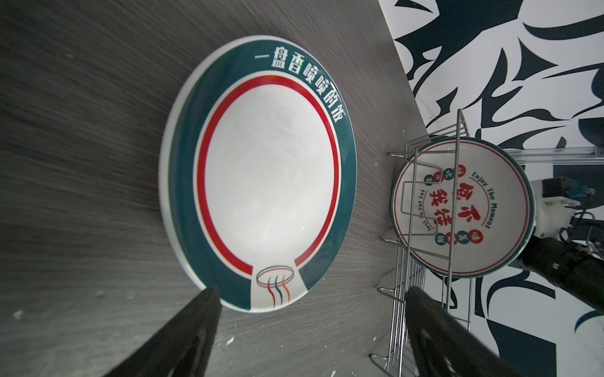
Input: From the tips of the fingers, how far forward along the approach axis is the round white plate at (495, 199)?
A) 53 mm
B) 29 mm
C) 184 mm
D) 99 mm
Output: C
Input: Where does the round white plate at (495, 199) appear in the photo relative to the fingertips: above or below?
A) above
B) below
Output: A
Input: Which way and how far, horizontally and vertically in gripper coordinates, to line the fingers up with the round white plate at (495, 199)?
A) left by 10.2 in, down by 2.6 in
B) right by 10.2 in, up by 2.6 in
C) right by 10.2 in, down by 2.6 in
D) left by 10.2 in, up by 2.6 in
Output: C
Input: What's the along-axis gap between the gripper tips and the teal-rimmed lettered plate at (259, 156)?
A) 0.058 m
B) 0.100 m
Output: B
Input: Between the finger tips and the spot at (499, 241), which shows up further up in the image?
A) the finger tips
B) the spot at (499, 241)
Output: B
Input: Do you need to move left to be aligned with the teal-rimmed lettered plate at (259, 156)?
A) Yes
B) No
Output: A
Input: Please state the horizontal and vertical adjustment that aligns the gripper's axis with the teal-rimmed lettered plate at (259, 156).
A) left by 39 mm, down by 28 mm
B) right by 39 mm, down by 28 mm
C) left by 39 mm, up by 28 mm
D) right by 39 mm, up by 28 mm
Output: C
